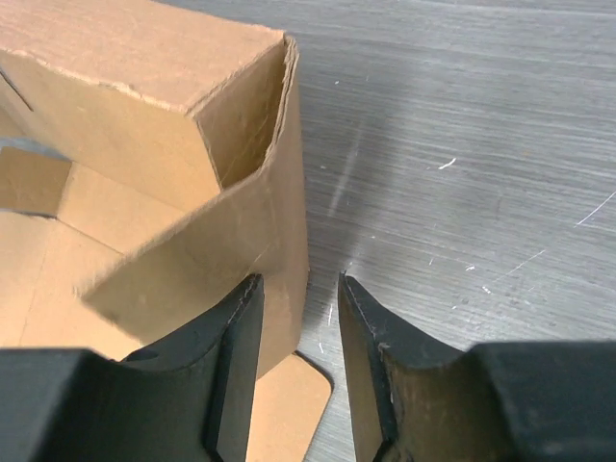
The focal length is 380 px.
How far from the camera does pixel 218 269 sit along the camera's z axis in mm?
146

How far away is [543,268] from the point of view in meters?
0.240

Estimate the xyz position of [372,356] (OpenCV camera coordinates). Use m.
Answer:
(0.013, 0.023, 0.072)

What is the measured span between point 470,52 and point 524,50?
0.033 meters

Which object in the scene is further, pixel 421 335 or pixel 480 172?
pixel 480 172

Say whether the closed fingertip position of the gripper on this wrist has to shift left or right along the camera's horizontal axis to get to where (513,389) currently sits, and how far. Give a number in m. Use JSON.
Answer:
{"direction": "right", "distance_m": 0.020}

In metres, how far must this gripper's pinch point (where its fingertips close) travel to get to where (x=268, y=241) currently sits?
0.020

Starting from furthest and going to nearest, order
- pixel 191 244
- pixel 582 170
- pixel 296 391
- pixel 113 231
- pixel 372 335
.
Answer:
pixel 113 231 → pixel 296 391 → pixel 582 170 → pixel 191 244 → pixel 372 335

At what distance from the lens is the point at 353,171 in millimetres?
278

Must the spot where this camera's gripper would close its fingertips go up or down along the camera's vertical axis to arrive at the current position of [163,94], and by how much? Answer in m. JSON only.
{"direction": "up", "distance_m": 0.070}

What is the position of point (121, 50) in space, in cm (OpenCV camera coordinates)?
(-7.6, -7.8, 15.7)

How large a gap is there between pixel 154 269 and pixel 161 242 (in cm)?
1.1

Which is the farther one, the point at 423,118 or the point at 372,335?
the point at 423,118

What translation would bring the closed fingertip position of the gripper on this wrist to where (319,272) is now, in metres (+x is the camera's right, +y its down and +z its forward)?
(0.014, 0.010, 0.136)

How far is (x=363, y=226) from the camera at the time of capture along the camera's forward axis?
0.276 metres

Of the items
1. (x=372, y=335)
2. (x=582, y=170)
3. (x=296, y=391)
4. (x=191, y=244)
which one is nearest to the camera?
(x=372, y=335)

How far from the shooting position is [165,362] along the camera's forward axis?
6.7cm

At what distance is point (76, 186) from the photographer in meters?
0.333

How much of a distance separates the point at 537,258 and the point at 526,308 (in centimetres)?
3.3

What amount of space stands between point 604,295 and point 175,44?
0.275 m

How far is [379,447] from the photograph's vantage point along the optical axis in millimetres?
72

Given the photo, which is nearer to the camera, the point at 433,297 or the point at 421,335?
the point at 421,335

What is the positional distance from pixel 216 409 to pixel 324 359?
22.4cm

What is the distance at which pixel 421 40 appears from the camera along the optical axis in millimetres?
263

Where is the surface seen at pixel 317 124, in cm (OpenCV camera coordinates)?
(1.1, -8.4, 28.7)

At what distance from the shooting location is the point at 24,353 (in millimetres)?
35

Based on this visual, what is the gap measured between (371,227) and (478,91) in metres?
0.116
